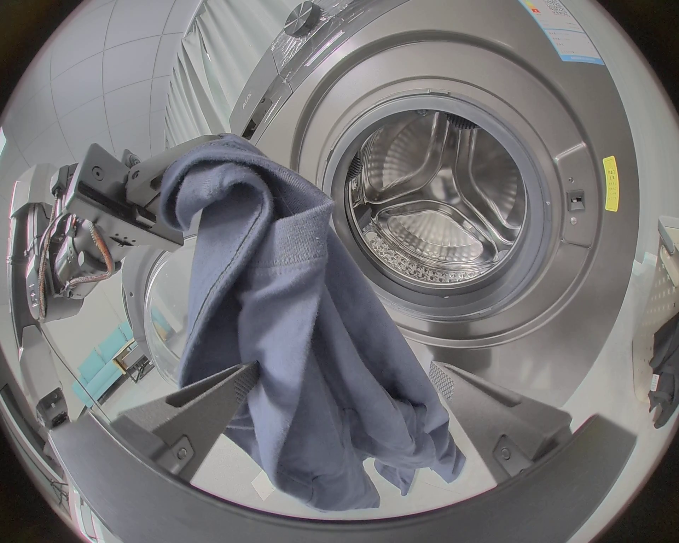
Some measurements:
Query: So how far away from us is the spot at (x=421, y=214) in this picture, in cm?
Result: About 49.5 centimetres.
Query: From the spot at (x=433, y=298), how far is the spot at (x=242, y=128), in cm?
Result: About 50.0 centimetres.
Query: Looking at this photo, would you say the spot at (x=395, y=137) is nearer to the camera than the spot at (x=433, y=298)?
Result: No.
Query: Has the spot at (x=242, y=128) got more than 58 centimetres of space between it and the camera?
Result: No.
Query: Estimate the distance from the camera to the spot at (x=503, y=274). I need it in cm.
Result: About 21.9 centimetres.
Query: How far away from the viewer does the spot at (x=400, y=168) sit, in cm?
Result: About 45.4 centimetres.
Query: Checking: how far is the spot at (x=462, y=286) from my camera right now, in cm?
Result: About 29.3 centimetres.
